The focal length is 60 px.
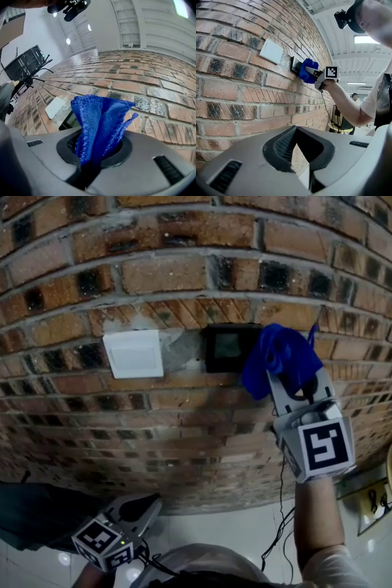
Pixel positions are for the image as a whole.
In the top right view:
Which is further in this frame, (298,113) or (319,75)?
(298,113)

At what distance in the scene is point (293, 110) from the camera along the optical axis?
33.4 centimetres

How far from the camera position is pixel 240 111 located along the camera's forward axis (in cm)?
15.0

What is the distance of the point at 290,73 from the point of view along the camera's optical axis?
295 millimetres

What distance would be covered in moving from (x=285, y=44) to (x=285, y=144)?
0.387 meters

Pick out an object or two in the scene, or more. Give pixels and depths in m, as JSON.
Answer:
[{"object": "cloth", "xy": [304, 74], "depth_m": 0.334}, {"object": "panel", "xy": [295, 64], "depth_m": 0.296}]

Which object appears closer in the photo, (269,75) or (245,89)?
(245,89)

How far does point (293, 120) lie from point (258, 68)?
0.311 metres

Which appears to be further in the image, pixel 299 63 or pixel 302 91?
pixel 302 91

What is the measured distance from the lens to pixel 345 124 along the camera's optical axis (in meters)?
0.940

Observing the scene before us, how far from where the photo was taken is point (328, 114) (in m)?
1.227

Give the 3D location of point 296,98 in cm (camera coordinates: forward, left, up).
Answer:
(35.1, -1.8, -0.6)

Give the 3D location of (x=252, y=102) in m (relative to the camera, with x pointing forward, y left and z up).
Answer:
(0.177, 0.140, -0.016)

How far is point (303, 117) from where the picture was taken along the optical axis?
43.1 centimetres

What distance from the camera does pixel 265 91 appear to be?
0.691ft

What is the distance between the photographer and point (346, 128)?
0.952m

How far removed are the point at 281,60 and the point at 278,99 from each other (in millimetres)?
182

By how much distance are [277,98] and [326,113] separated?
45.67 inches
